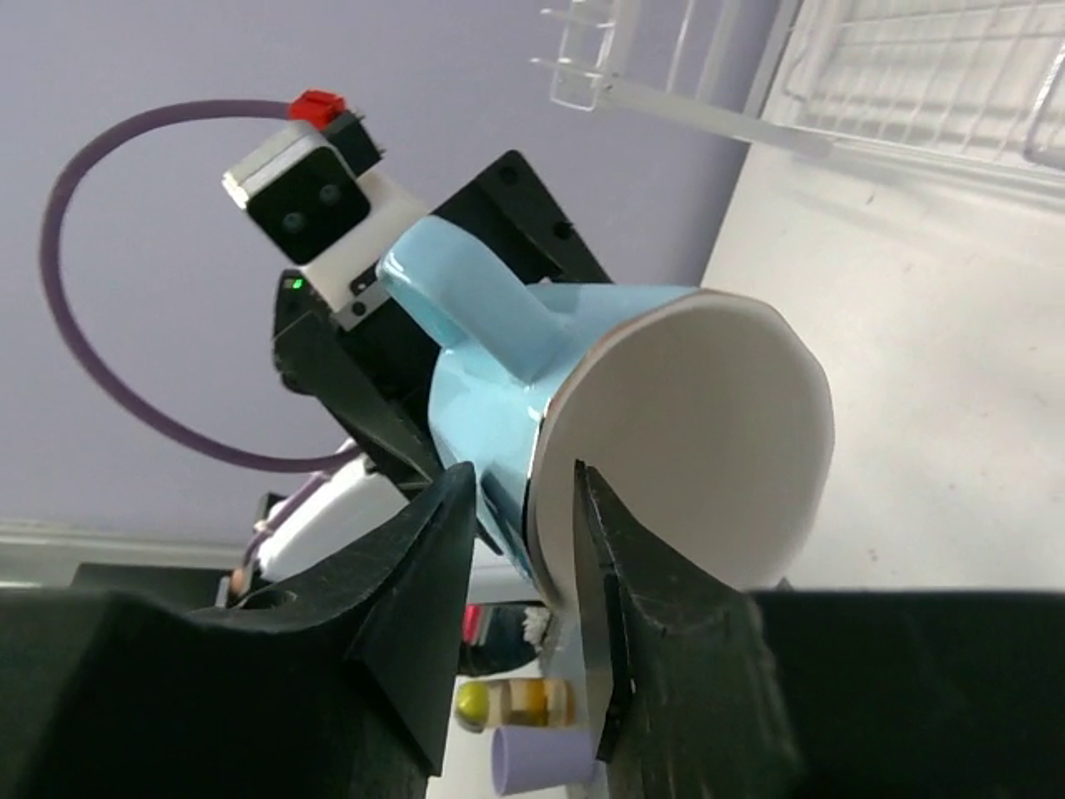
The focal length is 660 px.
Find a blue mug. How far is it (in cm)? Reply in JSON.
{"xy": [556, 373], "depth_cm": 13.3}
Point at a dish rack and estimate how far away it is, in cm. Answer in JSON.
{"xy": [926, 82], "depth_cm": 48.4}
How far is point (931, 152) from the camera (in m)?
0.462
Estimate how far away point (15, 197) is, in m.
0.643
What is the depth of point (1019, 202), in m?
0.402
